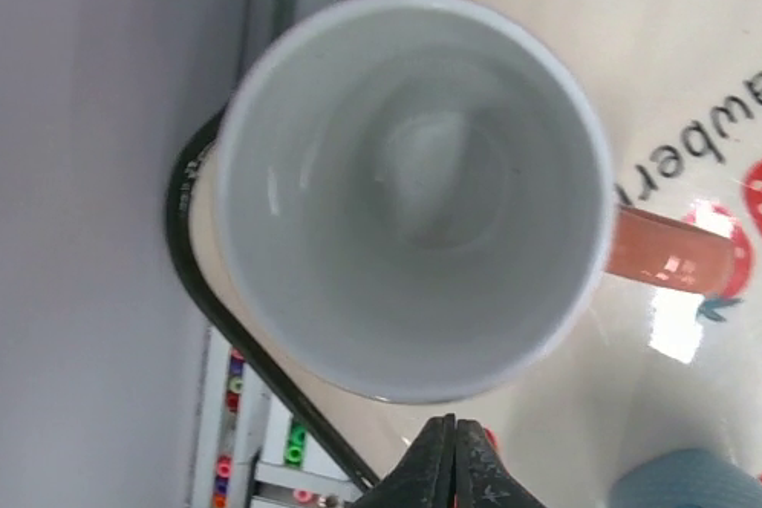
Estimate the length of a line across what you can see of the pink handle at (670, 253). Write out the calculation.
Real size ≈ 2.3 cm
Endpoints: (661, 287), (680, 222)
Size in the image = √((680 − 661)² + (287 − 222)²) = 68 px
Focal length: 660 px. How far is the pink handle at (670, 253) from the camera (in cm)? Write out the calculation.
Distance from the camera = focal length × real size / size in the image = 660 × 2.3 / 68 = 22.3 cm
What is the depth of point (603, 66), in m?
0.217
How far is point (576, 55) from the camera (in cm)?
21.7
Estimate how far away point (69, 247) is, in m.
0.182
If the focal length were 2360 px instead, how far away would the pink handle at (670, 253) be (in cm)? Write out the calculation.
Distance from the camera = focal length × real size / size in the image = 2360 × 2.3 / 68 = 79.8 cm
